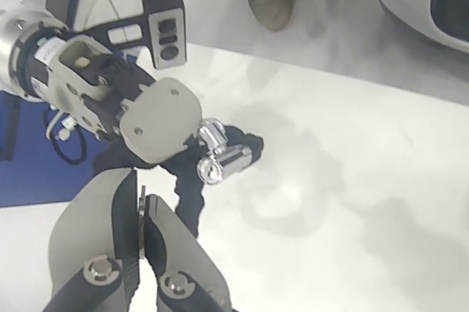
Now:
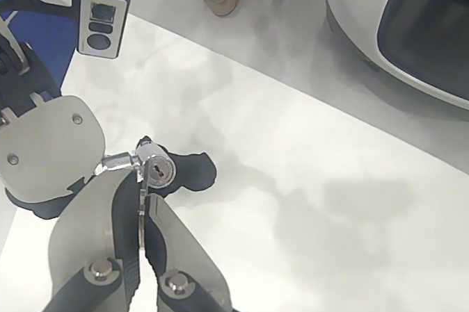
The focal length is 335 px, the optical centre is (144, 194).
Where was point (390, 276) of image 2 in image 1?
[452, 240]
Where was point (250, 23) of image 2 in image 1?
[306, 31]
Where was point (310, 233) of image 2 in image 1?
[361, 206]
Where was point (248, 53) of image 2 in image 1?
[309, 58]
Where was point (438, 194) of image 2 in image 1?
out of view
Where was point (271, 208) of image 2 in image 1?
[318, 188]
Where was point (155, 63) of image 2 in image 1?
[198, 76]
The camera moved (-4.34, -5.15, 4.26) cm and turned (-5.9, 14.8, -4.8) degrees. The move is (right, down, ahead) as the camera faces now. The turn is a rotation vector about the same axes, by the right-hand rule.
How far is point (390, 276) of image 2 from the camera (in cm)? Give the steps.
Same point in image 1: (452, 240)
Lens distortion: too large to triangulate
Depth ≈ 31.6 cm
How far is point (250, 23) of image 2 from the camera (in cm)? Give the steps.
Same point in image 1: (306, 31)
Lens distortion: too large to triangulate
Depth ≈ 96.8 cm
